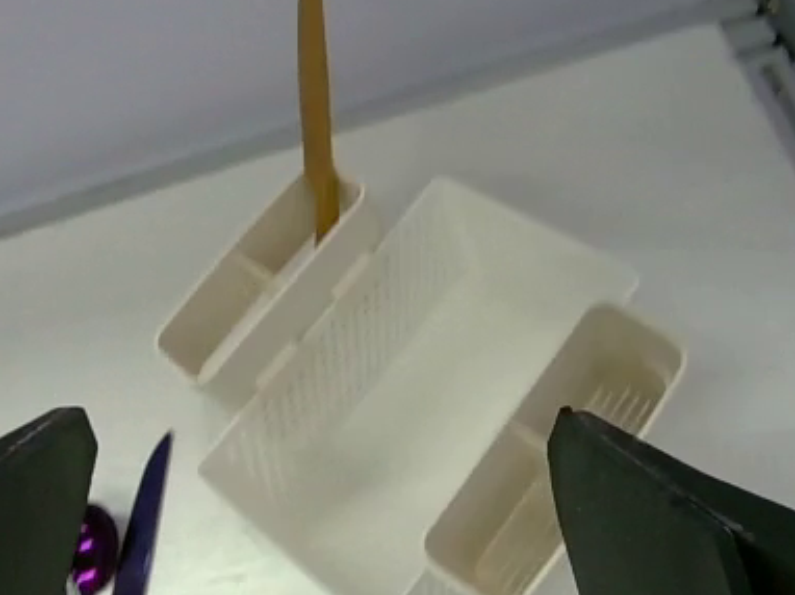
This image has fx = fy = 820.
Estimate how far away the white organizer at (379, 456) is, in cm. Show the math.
Actual size ≈ 22.8 cm
Edge pixels: (318, 579), (581, 243)
Size in pixels = √((581 - 318)² + (579 - 243)²) = 427 px
Depth = focal length · actual size / size in pixels = 820 · 22.8 / 427 = 43.8 cm
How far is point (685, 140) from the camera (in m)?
0.511
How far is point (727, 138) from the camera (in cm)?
50.3
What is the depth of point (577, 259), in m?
0.397
